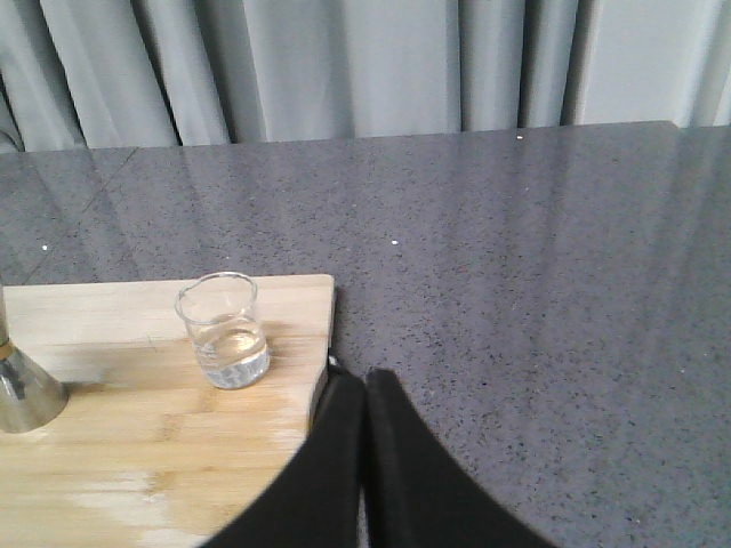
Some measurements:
In this wrist-cam shot, is the jigger at (31, 396) on the left or the right side of the fingers?
A: left B: right
A

How far to go forward till I'm level with the jigger at (31, 396)?
A: 39.4 centimetres B: 18.9 centimetres C: 82.2 centimetres D: 9.1 centimetres
B

